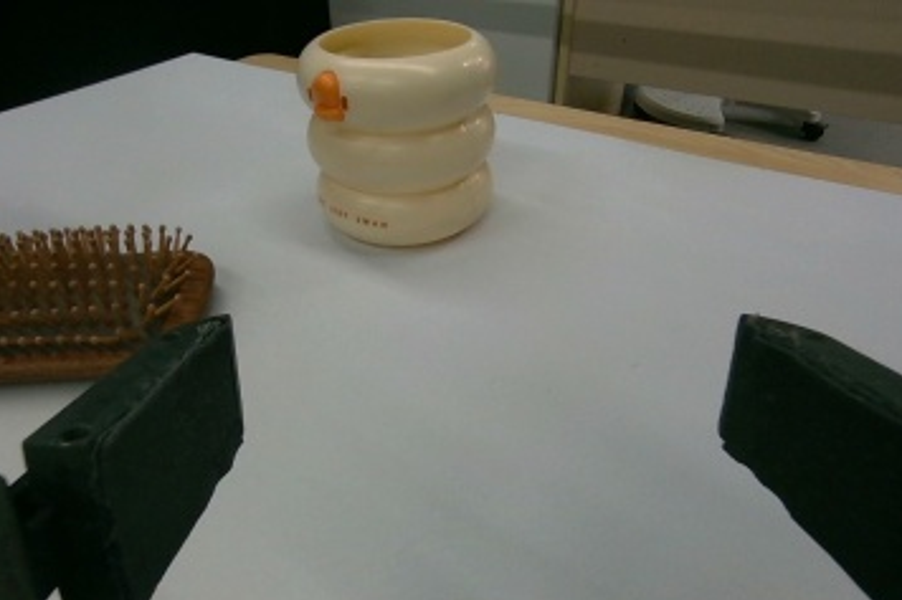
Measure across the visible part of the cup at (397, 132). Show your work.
Physical size ≈ 9.7 cm
Edge pixels: (307, 132), (492, 132)
Size in pixels = 492 - 307 = 185 px
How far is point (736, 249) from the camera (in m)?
0.295
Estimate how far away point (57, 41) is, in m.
1.220
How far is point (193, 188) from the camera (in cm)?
37.6
